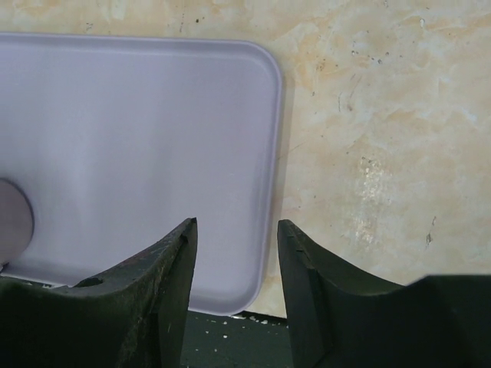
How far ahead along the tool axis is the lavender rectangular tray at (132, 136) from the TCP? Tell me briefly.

Estimated 12.3 centimetres.

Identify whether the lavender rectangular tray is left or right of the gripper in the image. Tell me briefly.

Left, as far as I can tell.

